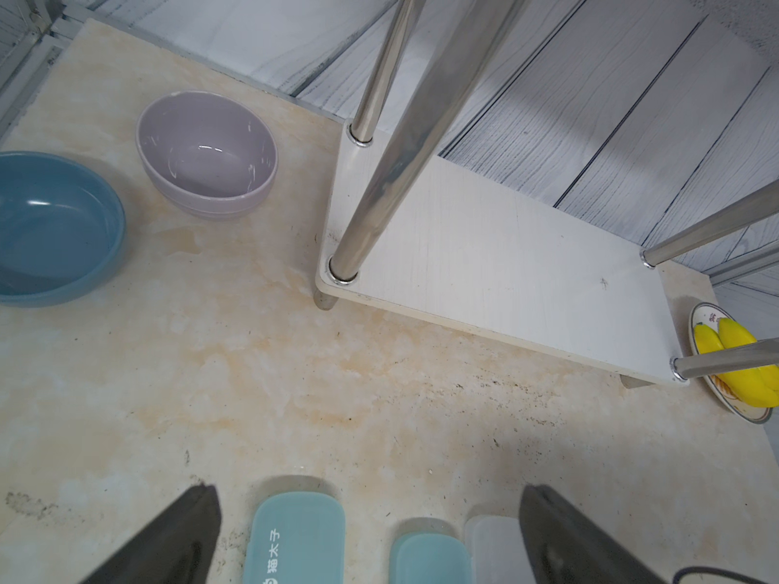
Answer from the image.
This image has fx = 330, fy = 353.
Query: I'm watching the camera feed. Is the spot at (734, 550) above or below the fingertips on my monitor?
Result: In the picture, the spot at (734, 550) is below the fingertips.
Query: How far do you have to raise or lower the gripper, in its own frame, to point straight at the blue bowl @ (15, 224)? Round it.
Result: It's 3 cm up.
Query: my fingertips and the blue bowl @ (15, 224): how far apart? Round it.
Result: Close to 34 cm.
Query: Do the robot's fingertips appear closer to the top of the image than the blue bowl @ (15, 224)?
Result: No.
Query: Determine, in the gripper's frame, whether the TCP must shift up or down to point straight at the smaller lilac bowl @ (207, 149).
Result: The gripper should go up.
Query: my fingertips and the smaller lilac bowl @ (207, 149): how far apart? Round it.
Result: Close to 34 cm.
